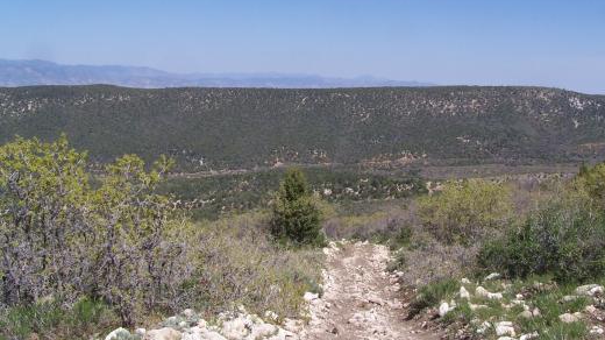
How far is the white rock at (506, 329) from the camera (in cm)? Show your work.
Edges: (494, 329), (515, 329)
Physical size ≈ 30.6 cm
Apparent size = 515 - 494 = 21 px
Focal length ≈ 520 px
Depth = focal length * physical size / apparent size = 520 * 30.6 / 21 = 757.7 cm
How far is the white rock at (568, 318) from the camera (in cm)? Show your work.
Edges: (559, 318), (581, 317)
Physical size ≈ 34.1 cm
Apparent size = sqrt((581 - 559)^2 + (318 - 317)^2) = 22 px
Depth = focal length * physical size / apparent size = 520 * 34.1 / 22 = 806.0 cm
